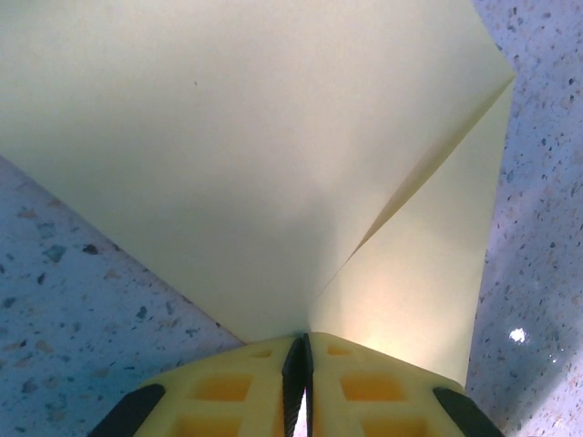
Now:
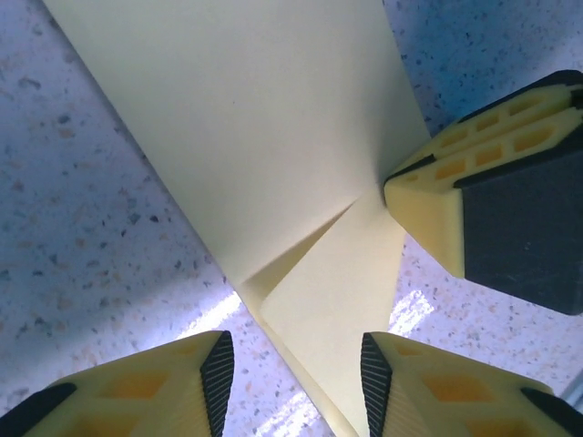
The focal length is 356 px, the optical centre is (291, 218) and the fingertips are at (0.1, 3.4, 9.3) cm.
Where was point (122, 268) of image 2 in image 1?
[49, 331]
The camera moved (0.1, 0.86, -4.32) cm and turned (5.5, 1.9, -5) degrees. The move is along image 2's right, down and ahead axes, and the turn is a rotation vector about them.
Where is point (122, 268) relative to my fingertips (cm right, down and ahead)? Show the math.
Match in image 1: (49, 331)
Lens distortion: small
With the camera's turn undone = (49, 331) rotated by (-5.5, -1.9, 5) degrees = (12, 349)
Disparity in x = 12 − 122 = -110 px
Pixels from centre = 12 − 291 = -279 px
Depth = (focal length × move right − pixels from centre × move ahead) / disparity = (356 × 0.1 − (-279) × (-4.32)) / (-110) = (35.6 − 1205.28) / (-110) = -1169.68 / (-110) = 10.6 cm
Right of the camera = (x − centre x) × depth / focal length = (122 − 291) × 10.6 / 356 = -5.0 cm
Down from the camera = (y − centre y) × depth / focal length = (268 − 218) × 10.6 / 356 = 1.5 cm
Offset = (right, down, depth) − fingertips = (-5.0, 1.5, 10.6) − (0.1, 3.4, 9.3) = (-5.1, -1.9, 1.3) cm
Would closing now pinch that exact spot? no
